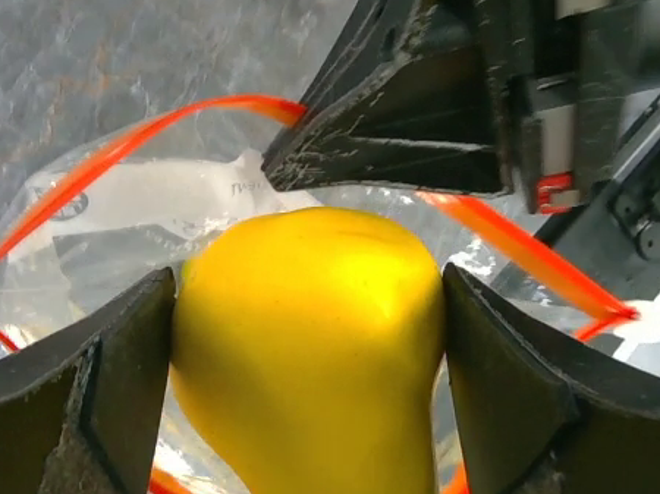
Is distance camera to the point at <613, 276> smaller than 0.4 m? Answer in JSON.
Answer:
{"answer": false}
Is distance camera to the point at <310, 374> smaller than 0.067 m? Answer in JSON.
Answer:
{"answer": false}
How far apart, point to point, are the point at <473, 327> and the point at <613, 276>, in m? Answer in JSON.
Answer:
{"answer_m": 0.454}
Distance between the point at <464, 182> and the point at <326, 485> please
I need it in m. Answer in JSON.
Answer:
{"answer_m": 0.100}
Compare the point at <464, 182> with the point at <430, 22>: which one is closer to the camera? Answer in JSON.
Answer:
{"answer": "point at <430, 22>"}
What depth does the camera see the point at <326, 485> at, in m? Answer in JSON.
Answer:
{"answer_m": 0.121}
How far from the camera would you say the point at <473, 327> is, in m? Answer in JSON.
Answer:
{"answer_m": 0.116}
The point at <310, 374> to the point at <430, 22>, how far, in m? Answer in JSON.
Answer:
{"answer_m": 0.079}
